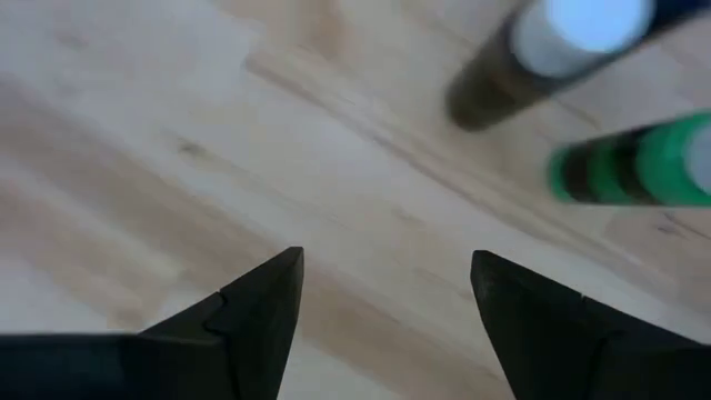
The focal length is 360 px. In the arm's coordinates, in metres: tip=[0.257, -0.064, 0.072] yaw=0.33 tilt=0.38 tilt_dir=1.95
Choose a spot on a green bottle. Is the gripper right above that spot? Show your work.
Green bottle: at (628, 167)
Where the gripper would land: (379, 238)
Offset right in the image ~ 0.094 m
Offset up in the image ~ 0.033 m
Image right, in the arm's axes = (cos(yaw), sin(yaw)) = (cos(0.33), sin(0.33)) = (0.946, 0.324)
Image up, in the arm's axes = (-sin(yaw), cos(yaw)) = (-0.324, 0.946)
Move = offset right * image right + offset up * image up = 0.094 * (0.946, 0.324) + 0.033 * (-0.324, 0.946) = (0.078, 0.062) m
Goal = tip + move = (0.257, -0.064) + (0.078, 0.062) = (0.335, -0.002) m
Distance to move = sqrt(0.078**2 + 0.062**2) = 0.100 m
Lined up (within 0.02 m)? 0.100 >= 0.02, so no
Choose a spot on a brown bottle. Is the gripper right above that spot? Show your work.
Brown bottle: at (506, 72)
Where the gripper would land: (379, 238)
Offset right in the image ~ 0.041 m
Offset up in the image ~ 0.065 m
Image right, in the arm's axes = (cos(yaw), sin(yaw)) = (cos(0.33), sin(0.33)) = (0.946, 0.324)
Image up, in the arm's axes = (-sin(yaw), cos(yaw)) = (-0.324, 0.946)
Move = offset right * image right + offset up * image up = 0.041 * (0.946, 0.324) + 0.065 * (-0.324, 0.946) = (0.018, 0.075) m
Goal = tip + move = (0.257, -0.064) + (0.018, 0.075) = (0.275, 0.011) m
Distance to move = sqrt(0.018**2 + 0.075**2) = 0.077 m
Lined up (within 0.02 m)? 0.077 >= 0.02, so no
